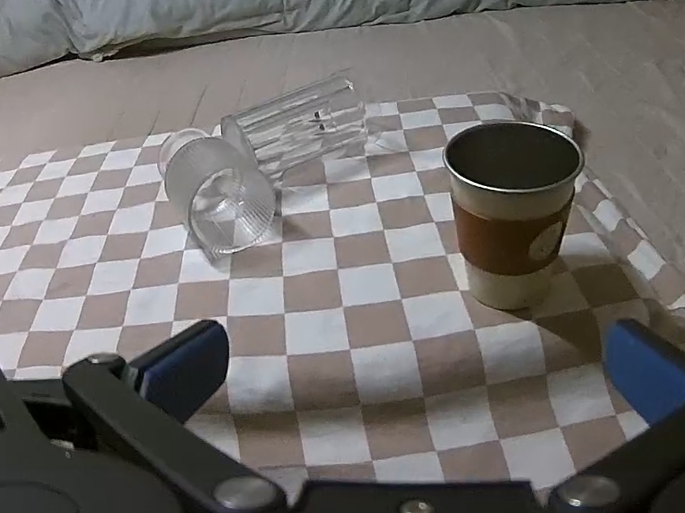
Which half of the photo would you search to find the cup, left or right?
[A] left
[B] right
B

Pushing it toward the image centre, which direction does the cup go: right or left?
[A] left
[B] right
A

